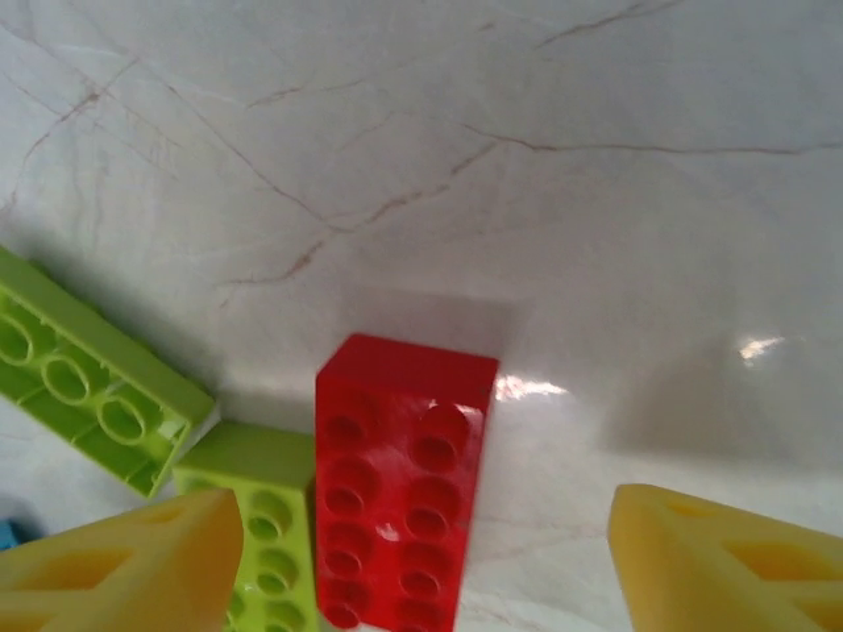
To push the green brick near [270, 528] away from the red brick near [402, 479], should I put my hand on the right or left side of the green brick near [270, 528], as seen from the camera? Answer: Right
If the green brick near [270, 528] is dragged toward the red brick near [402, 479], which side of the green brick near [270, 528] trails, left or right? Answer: Left
